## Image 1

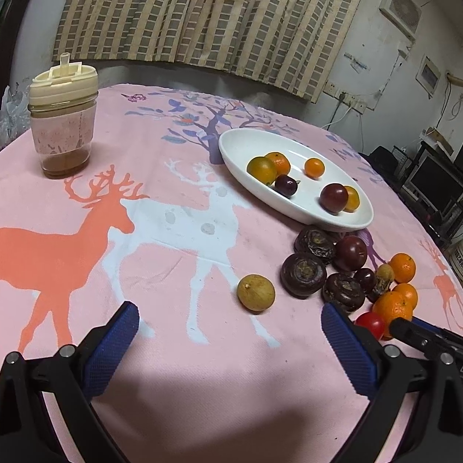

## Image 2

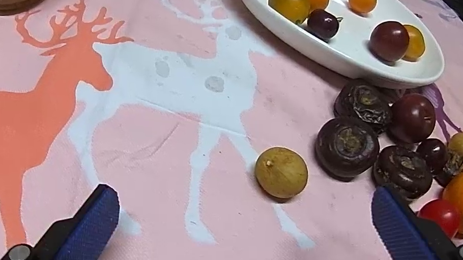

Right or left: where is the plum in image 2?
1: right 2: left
1
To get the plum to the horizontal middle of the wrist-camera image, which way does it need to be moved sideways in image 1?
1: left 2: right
1
